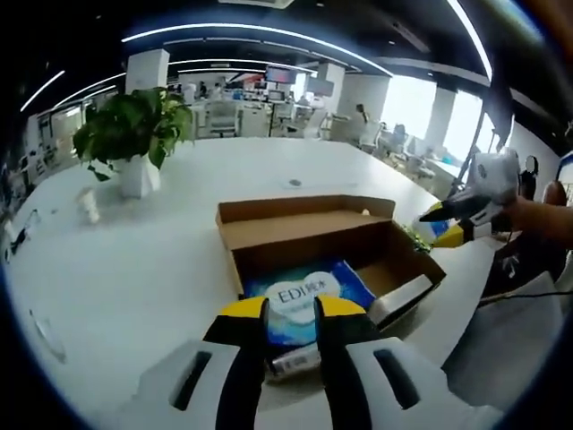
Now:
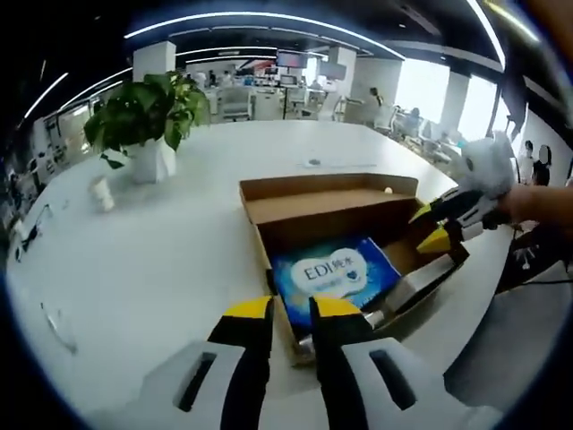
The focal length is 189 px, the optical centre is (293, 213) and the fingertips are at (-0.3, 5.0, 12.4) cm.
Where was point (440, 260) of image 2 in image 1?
[416, 281]
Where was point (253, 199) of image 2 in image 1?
[230, 221]
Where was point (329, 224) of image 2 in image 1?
[304, 248]
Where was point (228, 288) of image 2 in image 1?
[203, 307]
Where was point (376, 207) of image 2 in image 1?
[351, 231]
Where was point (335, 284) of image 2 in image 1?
[307, 307]
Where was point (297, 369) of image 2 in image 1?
[272, 386]
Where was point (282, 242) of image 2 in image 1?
[256, 266]
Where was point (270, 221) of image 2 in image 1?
[245, 247]
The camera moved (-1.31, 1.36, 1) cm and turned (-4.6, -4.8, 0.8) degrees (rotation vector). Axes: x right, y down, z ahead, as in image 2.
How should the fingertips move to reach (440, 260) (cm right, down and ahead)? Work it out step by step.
In image 1: (416, 281)
Lens distortion: too large to triangulate
Depth ≈ 21.6 cm
Right of the camera ≈ 22.4 cm
Down from the camera ≈ 7.1 cm
From the fingertips = (right, down, depth) - fingertips = (22.4, 7.1, 21.6) - (-0.3, 5.0, 12.4) = (22.7, 2.1, 9.2) cm
Would closing now pinch that exact spot? no
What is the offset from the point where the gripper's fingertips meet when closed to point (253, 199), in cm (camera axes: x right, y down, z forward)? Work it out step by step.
In image 1: (230, 221)
Lens distortion: small
With the camera's turn undone = (230, 221) rotated by (4.6, 4.8, -0.8) degrees = (247, 207)
Parallax in y = 207 - 199 = 8 px, too small to triangulate
Depth ≈ 35.2 cm
Right of the camera = (x - centre x) * depth / focal length = (253 - 293) * 35.2 / 189 = -7.4 cm
Down from the camera = (y - centre y) * depth / focal length = (199 - 213) * 35.2 / 189 = -2.6 cm
From the fingertips = (right, down, depth) - fingertips = (-7.4, -2.6, 35.2) - (-0.3, 5.0, 12.4) = (-7.1, -7.6, 22.8) cm
Would closing now pinch that exact spot? no
